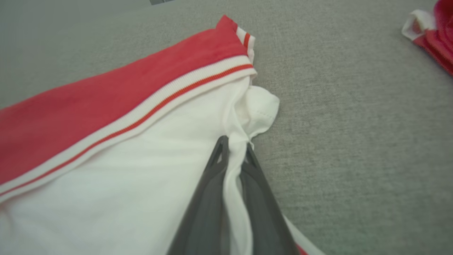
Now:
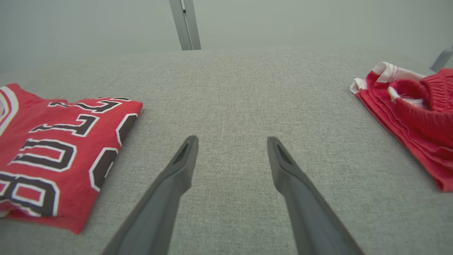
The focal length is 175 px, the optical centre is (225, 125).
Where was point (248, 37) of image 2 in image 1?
out of view
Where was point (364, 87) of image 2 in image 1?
[432, 26]
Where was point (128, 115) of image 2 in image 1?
moved
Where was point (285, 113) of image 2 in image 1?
[296, 92]
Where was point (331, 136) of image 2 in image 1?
[389, 132]
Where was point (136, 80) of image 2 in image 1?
[69, 63]
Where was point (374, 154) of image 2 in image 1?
out of view
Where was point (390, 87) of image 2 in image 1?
out of view
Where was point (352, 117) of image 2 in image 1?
[419, 87]
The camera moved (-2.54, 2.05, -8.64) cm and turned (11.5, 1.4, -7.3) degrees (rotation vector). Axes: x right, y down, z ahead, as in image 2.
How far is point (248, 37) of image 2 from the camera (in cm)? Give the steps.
Same point in image 1: out of view, so can't triangulate
Depth by eye ≈ 63.5 cm
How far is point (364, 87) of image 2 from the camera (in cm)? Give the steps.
Same point in image 1: (432, 26)
Lens distortion: too large to triangulate
Depth by eye ≈ 20.8 cm
